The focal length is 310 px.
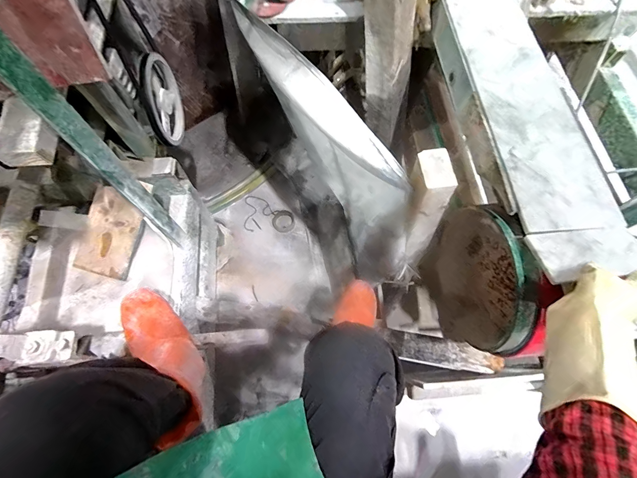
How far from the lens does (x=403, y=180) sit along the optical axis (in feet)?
1.93

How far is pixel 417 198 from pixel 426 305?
0.75 meters

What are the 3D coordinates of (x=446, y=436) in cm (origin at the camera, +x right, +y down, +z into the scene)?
(40.7, 62.7, 99.2)

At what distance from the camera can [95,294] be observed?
29.39 inches

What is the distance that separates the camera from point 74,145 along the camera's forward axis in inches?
17.34

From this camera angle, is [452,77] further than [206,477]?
Yes

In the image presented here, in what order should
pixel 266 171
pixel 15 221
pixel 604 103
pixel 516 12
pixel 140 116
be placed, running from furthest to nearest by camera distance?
pixel 266 171
pixel 604 103
pixel 140 116
pixel 516 12
pixel 15 221

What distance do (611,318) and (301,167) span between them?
1.09 meters

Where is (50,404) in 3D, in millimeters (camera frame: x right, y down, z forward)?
(-233, 144, 271)

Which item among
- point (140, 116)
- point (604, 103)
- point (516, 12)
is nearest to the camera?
point (516, 12)

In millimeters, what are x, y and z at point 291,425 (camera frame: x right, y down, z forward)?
(-32, 215, 360)

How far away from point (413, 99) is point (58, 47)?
0.83 meters

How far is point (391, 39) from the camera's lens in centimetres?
68.7

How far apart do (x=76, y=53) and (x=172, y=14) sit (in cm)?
66.7

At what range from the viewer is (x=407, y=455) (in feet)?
3.30

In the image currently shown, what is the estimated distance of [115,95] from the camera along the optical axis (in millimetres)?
694

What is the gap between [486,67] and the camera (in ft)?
1.85

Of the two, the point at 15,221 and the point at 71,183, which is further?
the point at 71,183

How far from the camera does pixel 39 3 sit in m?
0.44

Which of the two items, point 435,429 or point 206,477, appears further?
point 435,429

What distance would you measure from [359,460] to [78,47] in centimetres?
68.8

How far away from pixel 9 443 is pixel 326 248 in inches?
39.56

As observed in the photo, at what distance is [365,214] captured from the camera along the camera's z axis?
2.656 ft
